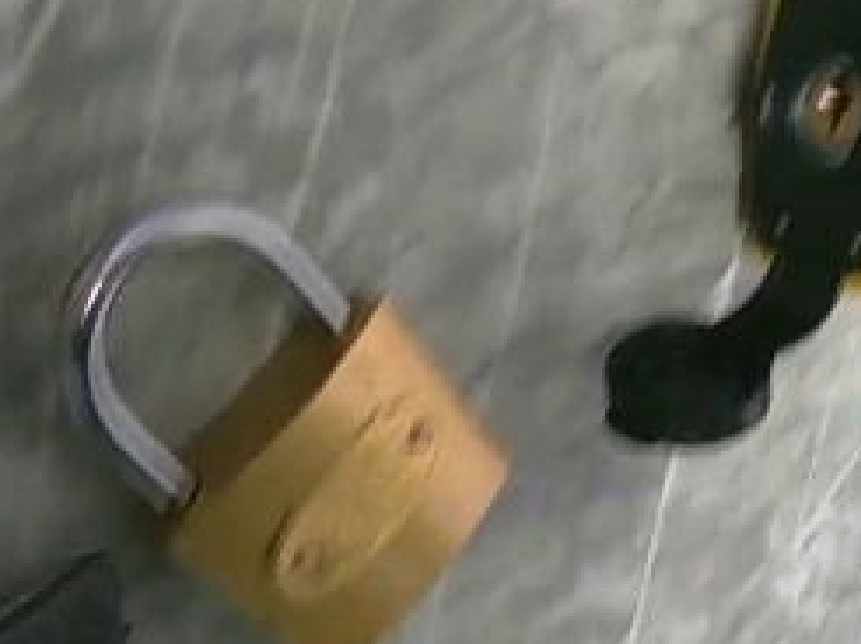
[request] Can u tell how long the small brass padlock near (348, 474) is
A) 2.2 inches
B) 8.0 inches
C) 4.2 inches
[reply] A) 2.2 inches
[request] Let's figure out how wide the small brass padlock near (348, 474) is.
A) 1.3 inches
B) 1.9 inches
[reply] A) 1.3 inches
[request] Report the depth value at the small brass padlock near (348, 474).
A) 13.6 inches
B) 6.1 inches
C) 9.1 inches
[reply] B) 6.1 inches
